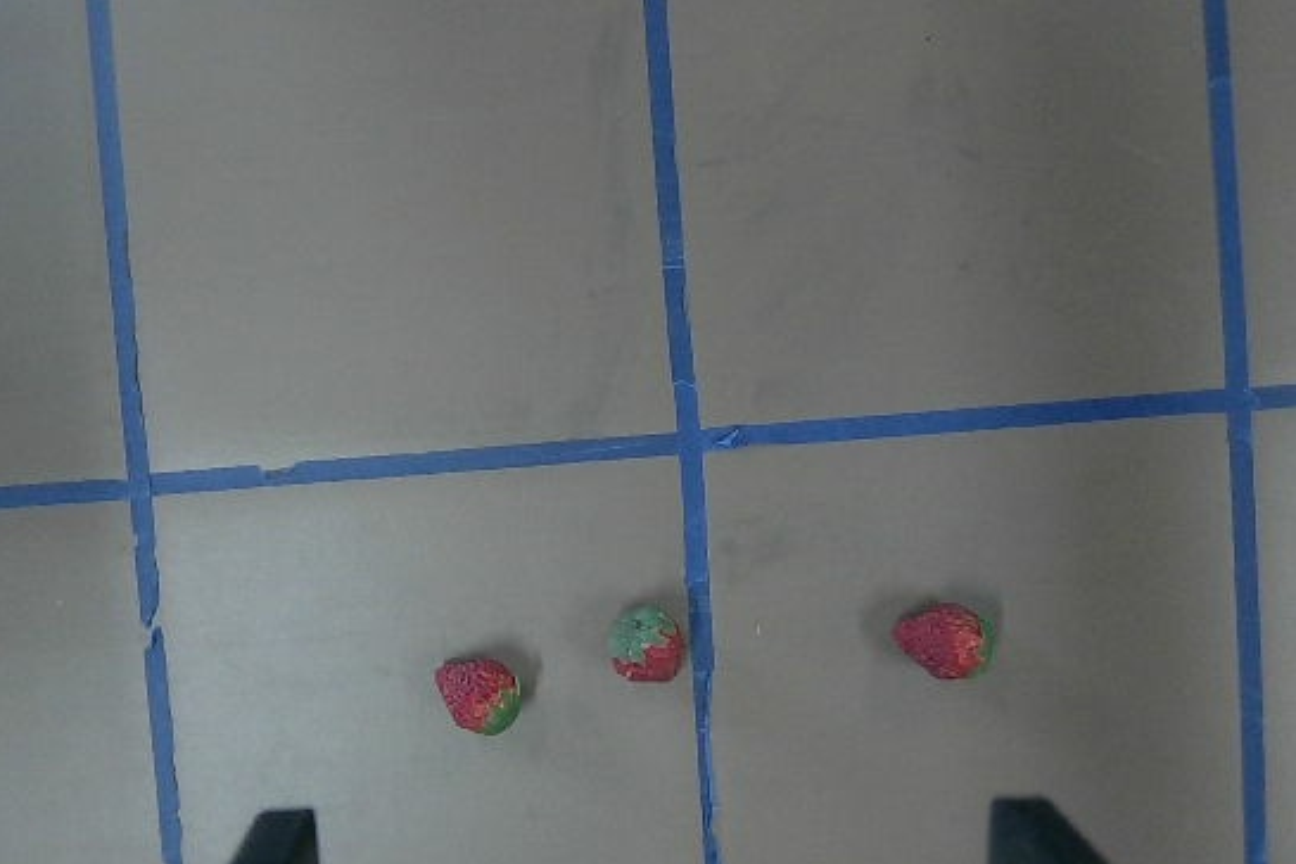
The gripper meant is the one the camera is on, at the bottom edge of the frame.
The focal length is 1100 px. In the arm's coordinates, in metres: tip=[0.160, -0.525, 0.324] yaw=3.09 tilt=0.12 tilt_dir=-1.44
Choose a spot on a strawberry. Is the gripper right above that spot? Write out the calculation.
Strawberry: pixel (478, 689)
Going straight down, the gripper lands at: (617, 576)
Error right in the picture ≈ -0.060 m
Error up in the picture ≈ -0.044 m
Picture right, in the arm's axes = (cos(yaw), sin(yaw)) = (cos(3.09), sin(3.09)) = (-0.999, 0.052)
Picture up, in the arm's axes = (-sin(yaw), cos(yaw)) = (-0.052, -0.999)
Move = error right * picture right + error up * picture up = -0.060 * (-0.999, 0.052) + (-0.044) * (-0.052, -0.999) = (0.062, 0.041) m
Goal = tip + move = (0.160, -0.525) + (0.062, 0.041) = (0.222, -0.484) m
Length of the move = sqrt(0.062^2 + 0.041^2) = 0.074 m
Lined up (within 0.02 m)? 0.074 >= 0.02, so no
